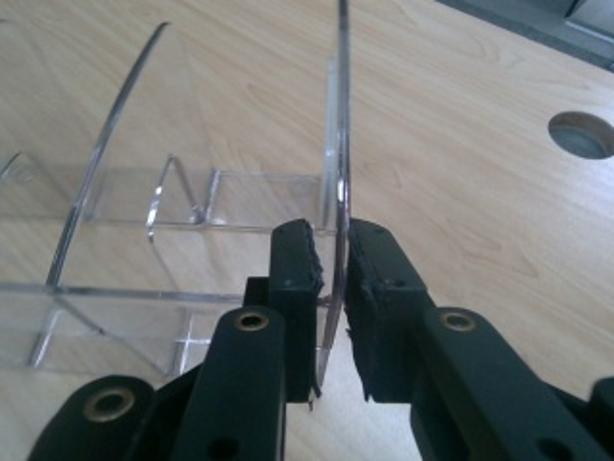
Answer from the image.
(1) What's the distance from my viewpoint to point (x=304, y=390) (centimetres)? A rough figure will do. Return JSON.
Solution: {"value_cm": 8}
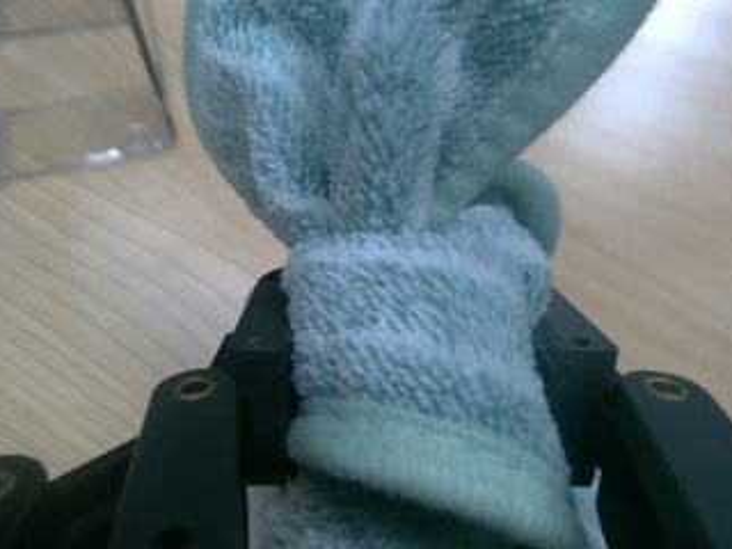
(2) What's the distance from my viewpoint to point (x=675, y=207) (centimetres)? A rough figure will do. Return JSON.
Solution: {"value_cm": 24}
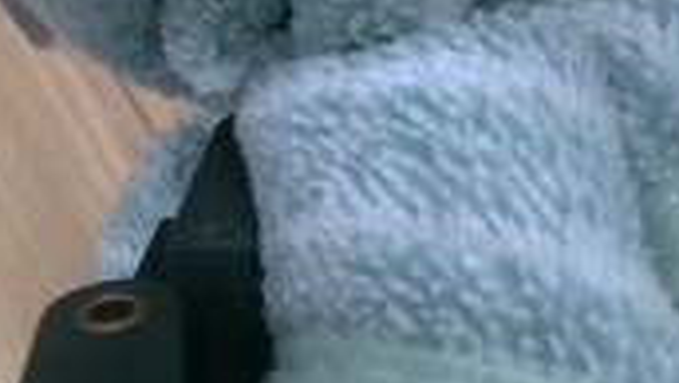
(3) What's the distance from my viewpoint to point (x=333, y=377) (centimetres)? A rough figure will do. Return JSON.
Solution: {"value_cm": 7}
